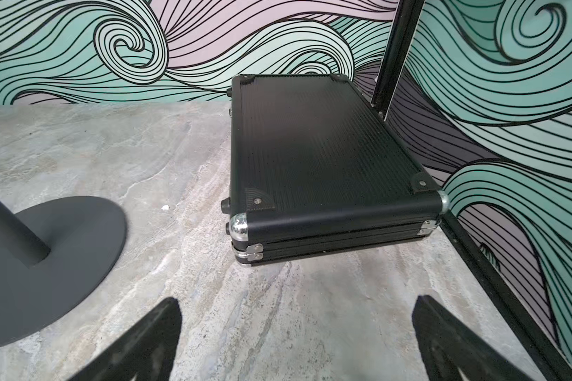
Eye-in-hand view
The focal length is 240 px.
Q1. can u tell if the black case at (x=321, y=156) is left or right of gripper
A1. right

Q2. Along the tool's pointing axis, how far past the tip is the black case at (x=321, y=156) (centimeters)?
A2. 19.1

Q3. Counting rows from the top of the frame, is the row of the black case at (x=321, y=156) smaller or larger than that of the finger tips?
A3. smaller

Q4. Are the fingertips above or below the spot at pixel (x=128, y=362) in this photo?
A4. above

